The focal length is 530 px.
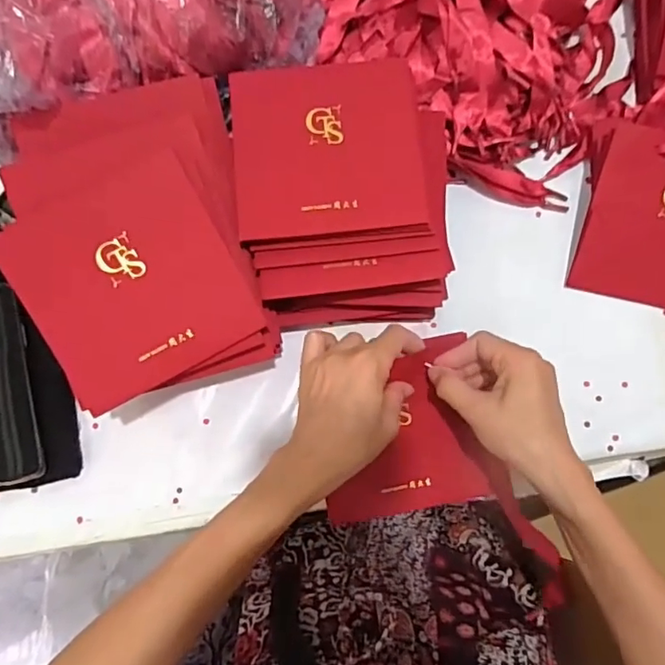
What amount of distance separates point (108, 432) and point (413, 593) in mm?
303

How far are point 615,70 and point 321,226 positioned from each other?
350 millimetres

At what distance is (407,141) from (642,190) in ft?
0.70

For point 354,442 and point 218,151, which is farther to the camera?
point 218,151

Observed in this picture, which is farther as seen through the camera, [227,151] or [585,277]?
[585,277]

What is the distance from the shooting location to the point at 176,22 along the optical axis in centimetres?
39.6

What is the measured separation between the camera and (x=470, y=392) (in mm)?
387

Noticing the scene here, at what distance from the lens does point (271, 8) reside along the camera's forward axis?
41.0cm

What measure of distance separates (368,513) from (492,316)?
210 mm

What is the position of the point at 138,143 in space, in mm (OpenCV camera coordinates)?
(-138, -134, 387)

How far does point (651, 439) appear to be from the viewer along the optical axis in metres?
0.45

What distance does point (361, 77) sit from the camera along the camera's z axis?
16.56 inches

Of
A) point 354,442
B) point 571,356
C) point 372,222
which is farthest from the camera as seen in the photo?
point 571,356

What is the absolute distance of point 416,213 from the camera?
1.313ft

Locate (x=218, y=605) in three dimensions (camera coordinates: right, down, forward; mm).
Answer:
(-72, 172, 329)

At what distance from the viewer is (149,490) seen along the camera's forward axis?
451 mm

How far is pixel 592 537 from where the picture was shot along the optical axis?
13.47 inches

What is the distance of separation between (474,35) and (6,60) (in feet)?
1.14

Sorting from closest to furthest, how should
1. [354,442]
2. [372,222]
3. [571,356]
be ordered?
[354,442]
[372,222]
[571,356]

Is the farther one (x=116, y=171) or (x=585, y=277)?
(x=585, y=277)

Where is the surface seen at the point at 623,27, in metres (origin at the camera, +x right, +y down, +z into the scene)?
(0.287, -0.299, 0.531)

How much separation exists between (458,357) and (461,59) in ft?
0.83

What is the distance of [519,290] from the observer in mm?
488
